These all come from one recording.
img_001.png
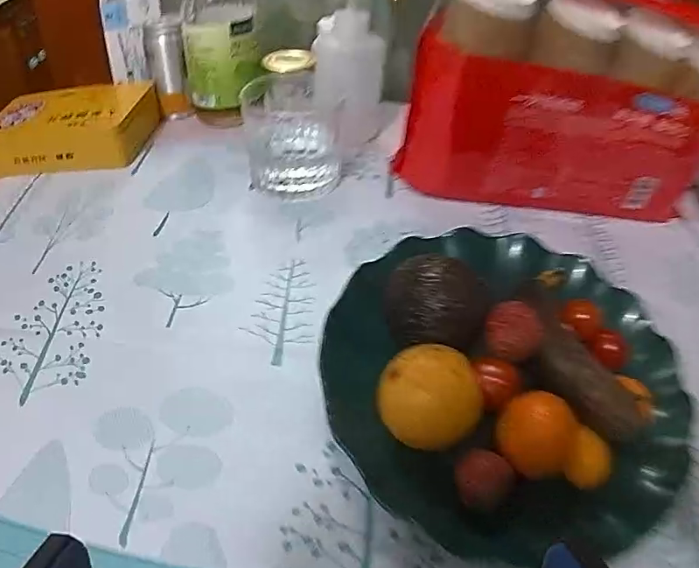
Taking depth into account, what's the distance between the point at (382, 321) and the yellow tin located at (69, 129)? ~13.7 inches
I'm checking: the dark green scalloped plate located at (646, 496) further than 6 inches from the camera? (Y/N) Y
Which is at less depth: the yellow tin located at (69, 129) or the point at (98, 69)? the yellow tin located at (69, 129)
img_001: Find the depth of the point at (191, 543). ~9.4 inches
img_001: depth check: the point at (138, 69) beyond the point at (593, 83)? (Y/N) Y
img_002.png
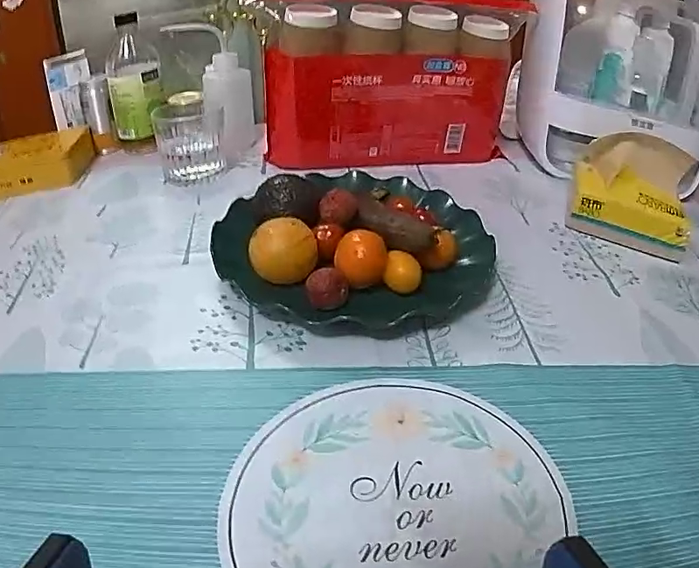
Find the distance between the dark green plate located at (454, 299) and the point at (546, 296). ~4.0 inches
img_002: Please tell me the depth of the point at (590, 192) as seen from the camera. ~20.2 inches
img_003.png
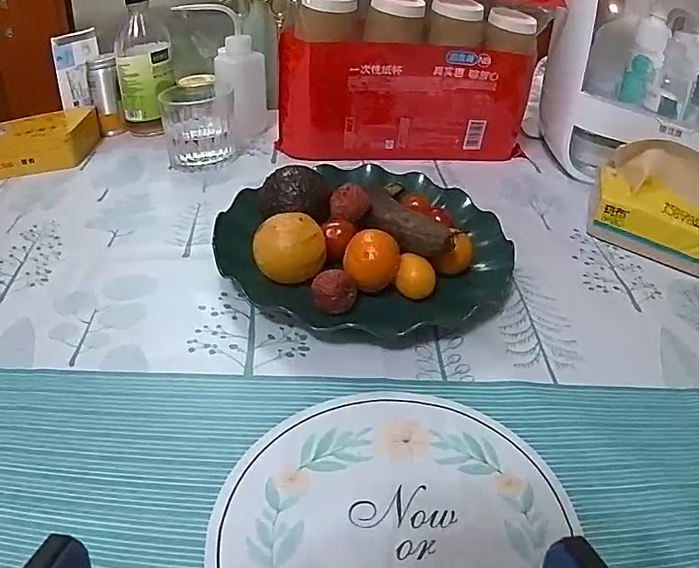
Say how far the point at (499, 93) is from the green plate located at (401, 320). ~13.1 inches
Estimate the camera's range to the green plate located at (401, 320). ~14.8 inches
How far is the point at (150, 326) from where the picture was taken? ~14.5 inches
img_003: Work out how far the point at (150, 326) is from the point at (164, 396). ~2.8 inches
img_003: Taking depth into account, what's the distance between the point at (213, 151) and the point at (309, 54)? ~5.9 inches
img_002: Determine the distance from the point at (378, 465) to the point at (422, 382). ~2.9 inches
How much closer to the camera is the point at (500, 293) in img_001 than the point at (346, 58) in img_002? 6.5 inches
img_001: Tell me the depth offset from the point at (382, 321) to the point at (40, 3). ~7.6 inches
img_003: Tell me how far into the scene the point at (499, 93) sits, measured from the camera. ~22.0 inches
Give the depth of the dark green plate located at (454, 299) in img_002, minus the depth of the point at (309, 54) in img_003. -4.1 inches
